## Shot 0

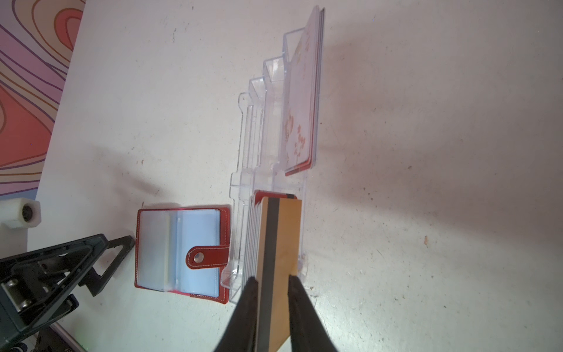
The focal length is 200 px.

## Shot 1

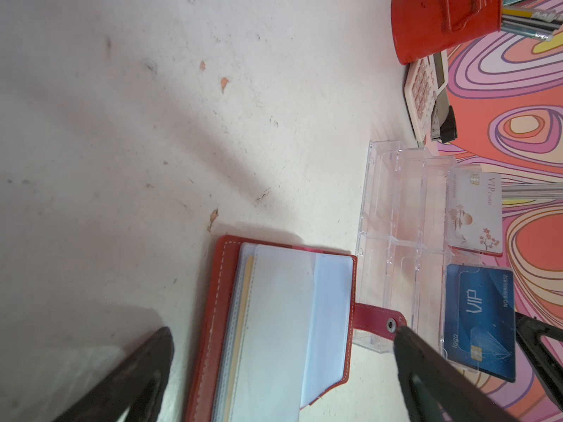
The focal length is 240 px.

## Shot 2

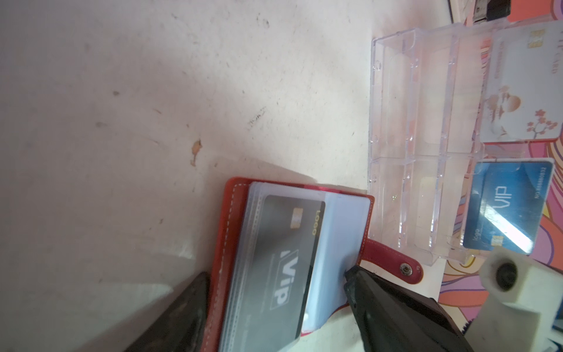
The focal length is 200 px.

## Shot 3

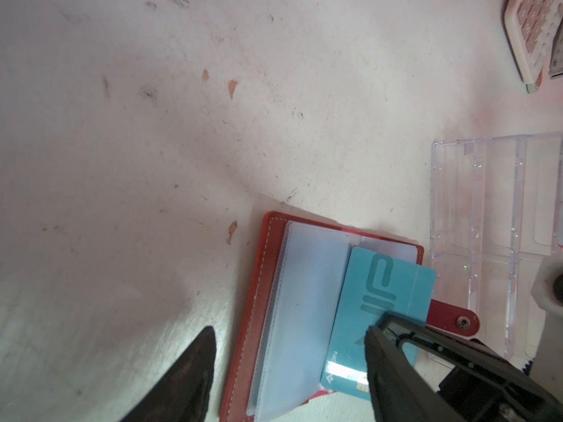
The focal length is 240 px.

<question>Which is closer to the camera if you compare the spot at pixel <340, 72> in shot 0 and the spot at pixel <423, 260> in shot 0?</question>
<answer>spot at pixel <423, 260> in shot 0</answer>
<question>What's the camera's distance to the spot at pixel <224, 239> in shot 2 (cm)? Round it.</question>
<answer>9</answer>
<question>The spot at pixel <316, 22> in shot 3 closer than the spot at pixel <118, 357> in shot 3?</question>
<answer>no</answer>
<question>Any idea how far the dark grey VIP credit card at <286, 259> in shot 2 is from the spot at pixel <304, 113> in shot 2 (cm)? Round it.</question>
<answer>8</answer>
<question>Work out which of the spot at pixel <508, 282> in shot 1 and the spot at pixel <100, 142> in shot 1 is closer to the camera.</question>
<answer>spot at pixel <100, 142> in shot 1</answer>
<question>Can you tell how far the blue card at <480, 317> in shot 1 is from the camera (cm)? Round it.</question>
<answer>25</answer>
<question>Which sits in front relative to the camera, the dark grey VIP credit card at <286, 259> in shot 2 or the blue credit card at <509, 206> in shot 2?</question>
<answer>dark grey VIP credit card</answer>
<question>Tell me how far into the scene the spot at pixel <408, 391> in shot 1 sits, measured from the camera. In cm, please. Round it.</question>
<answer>9</answer>
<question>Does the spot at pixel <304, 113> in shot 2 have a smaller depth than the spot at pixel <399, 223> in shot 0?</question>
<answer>yes</answer>
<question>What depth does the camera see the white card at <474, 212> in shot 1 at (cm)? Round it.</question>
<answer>27</answer>
